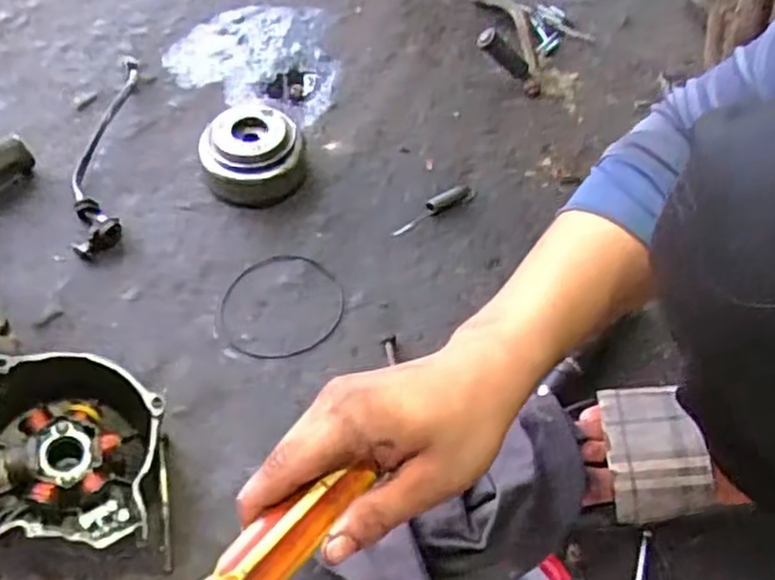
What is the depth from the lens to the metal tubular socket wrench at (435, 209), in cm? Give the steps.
Edges: (391, 233), (471, 190)
Actual size across the view ≈ 9.6 cm
Size in the image = √((471 − 391)² + (233 − 190)²) = 91 px
Focal length ≈ 710 px
Distance = focal length × actual size ÷ size in the image = 710 × 9.6 ÷ 91 = 74.9 cm
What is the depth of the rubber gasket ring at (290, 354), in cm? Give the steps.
Edges: (217, 308), (345, 308)
Actual size across the view ≈ 12.0 cm
Size in the image = 345 − 217 = 128 px
Distance = focal length × actual size ÷ size in the image = 710 × 12.0 ÷ 128 = 66.6 cm
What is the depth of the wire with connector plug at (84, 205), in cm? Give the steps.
Edges: (126, 57), (104, 250)
Actual size across the view ≈ 20.6 cm
Size in the image = √((126 − 104)² + (250 − 57)²) = 194 px
Distance = focal length × actual size ÷ size in the image = 710 × 20.6 ÷ 194 = 75.4 cm
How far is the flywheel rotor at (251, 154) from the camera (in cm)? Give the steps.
Edges: (197, 154), (306, 154)
Actual size across the view ≈ 11.1 cm
Size in the image = 306 − 197 = 109 px
Distance = focal length × actual size ÷ size in the image = 710 × 11.1 ÷ 109 = 72.3 cm
